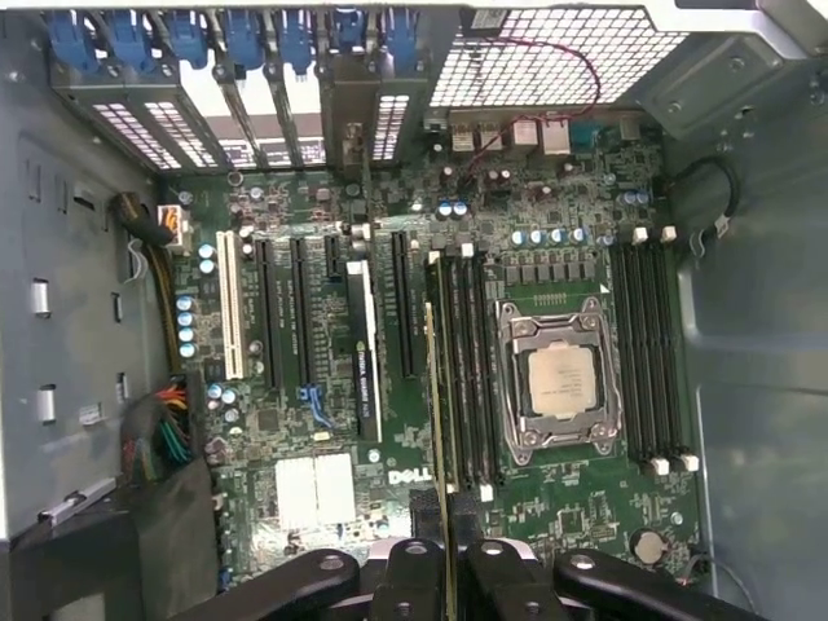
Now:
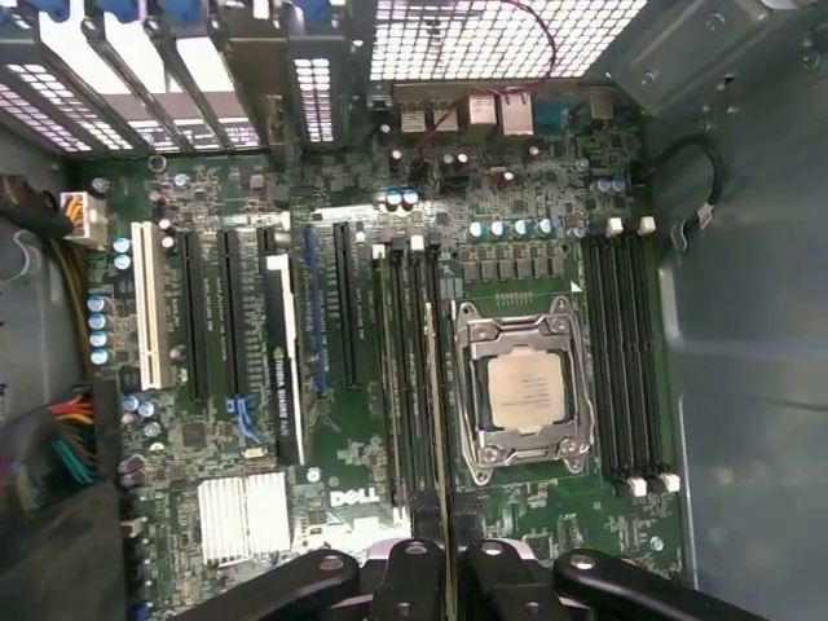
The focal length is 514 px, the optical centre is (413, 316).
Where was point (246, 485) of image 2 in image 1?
[316, 465]
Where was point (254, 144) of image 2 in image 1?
[319, 161]
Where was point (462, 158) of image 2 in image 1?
[505, 174]
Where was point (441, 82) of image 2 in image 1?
[491, 108]
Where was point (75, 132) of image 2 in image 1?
[174, 153]
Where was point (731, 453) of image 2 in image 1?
[745, 435]
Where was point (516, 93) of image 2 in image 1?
[557, 118]
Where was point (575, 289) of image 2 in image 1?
[603, 290]
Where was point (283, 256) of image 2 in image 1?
[363, 262]
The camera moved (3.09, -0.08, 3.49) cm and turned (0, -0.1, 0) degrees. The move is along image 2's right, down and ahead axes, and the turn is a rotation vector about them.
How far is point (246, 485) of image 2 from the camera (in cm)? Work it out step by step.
Same point in image 1: (316, 465)
Lens distortion: small
With the camera's turn undone = (316, 465) rotated by (0, 0.1, 0) degrees = (317, 465)
Parallax in x = 317 − 246 = 71 px
Pixels from centre = 317 − 413 = -96 px
Depth = (focal length × move right − pixels from centre × move ahead) / parallax = (514 × 3.09 − (-96) × 3.49) / 71 = (1588.26 − (-335.04)) / 71 = 1923.3 / 71 = 27.1 cm
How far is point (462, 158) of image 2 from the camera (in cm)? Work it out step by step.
Same point in image 1: (505, 174)
Lens distortion: small
With the camera's turn undone = (505, 174) rotated by (0, 0.1, 0) degrees = (506, 174)
Parallax in x = 506 − 462 = 44 px
Pixels from centre = 506 − 413 = 93 px
Depth = (focal length × move right − pixels from centre × move ahead) / parallax = (514 × 3.09 − 93 × 3.49) / 44 = (1588.26 − 324.57) / 44 = 1263.69 / 44 = 28.7 cm
